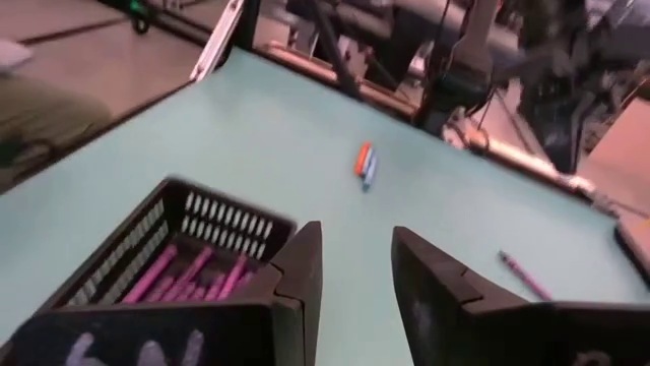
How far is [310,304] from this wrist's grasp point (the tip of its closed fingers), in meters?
0.035

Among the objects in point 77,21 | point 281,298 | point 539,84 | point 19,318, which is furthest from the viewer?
point 77,21

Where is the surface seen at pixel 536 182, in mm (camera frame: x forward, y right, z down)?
(601, 379, -8)

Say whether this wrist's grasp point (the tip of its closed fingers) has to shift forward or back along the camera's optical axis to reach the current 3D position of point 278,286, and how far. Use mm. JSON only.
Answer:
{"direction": "back", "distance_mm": 43}

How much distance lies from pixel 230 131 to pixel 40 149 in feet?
0.619

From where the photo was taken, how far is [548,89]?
0.295 meters

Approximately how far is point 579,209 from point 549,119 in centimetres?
37.5

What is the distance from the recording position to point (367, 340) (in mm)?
274

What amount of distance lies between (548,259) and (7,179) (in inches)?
23.34

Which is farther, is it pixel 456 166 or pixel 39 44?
pixel 39 44

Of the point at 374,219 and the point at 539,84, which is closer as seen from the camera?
the point at 539,84

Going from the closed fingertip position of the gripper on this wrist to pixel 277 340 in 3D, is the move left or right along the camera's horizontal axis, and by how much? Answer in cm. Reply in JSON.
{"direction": "left", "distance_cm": 1.8}

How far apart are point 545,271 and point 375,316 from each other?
0.269 metres

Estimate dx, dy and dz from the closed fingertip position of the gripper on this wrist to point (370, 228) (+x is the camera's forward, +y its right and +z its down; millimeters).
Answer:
(265, 35, 28)

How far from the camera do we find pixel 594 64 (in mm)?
274

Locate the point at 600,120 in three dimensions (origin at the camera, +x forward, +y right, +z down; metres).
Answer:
(0.294, 0.244, -0.060)

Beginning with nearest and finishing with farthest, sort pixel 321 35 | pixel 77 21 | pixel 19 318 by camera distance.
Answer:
1. pixel 19 318
2. pixel 321 35
3. pixel 77 21

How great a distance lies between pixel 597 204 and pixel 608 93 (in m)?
0.425

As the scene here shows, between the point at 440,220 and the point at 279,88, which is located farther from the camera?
the point at 279,88

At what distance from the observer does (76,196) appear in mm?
282

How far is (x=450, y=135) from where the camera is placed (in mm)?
596

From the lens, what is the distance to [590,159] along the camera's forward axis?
147.20 inches

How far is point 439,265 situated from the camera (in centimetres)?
7.5

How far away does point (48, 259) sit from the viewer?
23.7cm

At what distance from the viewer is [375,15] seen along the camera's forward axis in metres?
0.969

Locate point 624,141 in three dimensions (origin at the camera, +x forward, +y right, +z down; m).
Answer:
(3.636, 3.271, -0.503)

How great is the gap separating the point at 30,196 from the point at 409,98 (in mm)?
617
